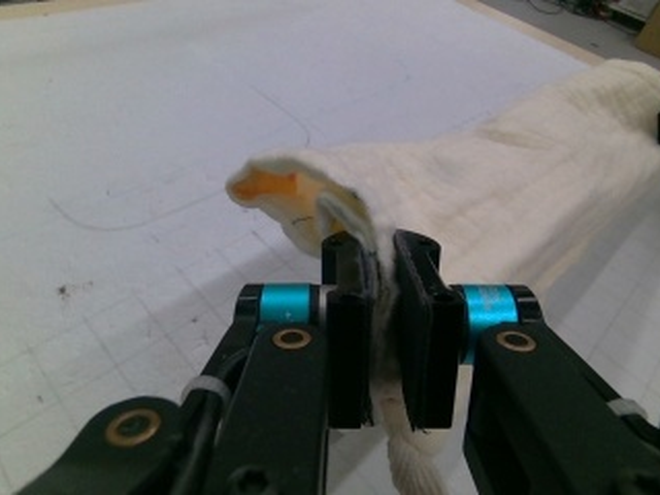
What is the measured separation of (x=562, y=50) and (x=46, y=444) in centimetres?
53.2

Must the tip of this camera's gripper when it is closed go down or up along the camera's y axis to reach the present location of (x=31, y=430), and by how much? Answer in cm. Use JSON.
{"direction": "down", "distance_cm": 5.1}

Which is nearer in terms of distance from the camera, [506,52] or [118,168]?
[118,168]

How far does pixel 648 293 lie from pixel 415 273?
20.5 cm

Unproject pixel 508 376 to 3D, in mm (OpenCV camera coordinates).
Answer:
(25, 18, 62)

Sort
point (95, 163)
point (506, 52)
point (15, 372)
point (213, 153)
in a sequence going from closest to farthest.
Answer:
point (15, 372)
point (95, 163)
point (213, 153)
point (506, 52)

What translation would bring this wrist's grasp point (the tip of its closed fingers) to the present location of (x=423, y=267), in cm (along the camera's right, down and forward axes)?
(0.8, -0.2, -2.4)

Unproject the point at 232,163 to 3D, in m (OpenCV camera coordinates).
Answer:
(-0.053, -0.045, 0.241)

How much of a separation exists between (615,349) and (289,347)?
19.0cm

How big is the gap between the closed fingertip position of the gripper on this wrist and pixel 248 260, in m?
0.098

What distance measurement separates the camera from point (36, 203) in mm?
201

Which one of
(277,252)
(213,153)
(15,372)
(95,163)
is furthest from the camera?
(213,153)

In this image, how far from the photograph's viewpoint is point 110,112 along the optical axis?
256 millimetres

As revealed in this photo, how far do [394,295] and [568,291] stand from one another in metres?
0.159

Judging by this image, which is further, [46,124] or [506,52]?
[506,52]

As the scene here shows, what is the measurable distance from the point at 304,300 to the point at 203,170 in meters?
0.171

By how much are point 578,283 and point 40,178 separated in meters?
0.268

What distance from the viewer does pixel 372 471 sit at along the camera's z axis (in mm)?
147

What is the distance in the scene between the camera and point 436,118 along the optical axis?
313mm

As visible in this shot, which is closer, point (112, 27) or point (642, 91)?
point (642, 91)

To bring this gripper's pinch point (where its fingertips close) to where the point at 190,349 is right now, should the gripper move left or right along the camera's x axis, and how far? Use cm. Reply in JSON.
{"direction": "left", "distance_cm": 6.2}

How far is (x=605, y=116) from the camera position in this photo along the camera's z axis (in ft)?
0.821

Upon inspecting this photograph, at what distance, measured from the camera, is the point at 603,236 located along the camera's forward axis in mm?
255

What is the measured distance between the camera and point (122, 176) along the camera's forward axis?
0.727ft

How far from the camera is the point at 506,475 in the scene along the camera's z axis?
0.211 feet

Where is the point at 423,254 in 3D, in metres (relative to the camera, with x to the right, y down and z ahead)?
(0.020, 0.001, 0.094)

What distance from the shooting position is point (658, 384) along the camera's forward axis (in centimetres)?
19.0
